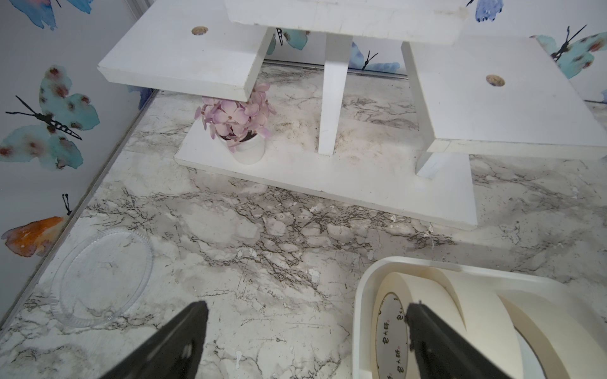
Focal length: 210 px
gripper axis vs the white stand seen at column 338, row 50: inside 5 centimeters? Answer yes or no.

no

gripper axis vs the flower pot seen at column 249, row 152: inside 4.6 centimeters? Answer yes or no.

no

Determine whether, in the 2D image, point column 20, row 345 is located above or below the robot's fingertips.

below

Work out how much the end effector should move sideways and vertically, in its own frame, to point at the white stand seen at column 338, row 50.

right: 3.1 centimeters / up: 11.1 centimeters

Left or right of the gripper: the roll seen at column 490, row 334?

right

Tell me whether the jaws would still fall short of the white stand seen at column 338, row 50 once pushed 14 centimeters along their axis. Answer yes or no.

yes

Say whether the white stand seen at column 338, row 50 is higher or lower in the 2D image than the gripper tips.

higher

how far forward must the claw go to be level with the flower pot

23.2 centimeters

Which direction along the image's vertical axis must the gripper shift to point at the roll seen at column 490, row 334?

down

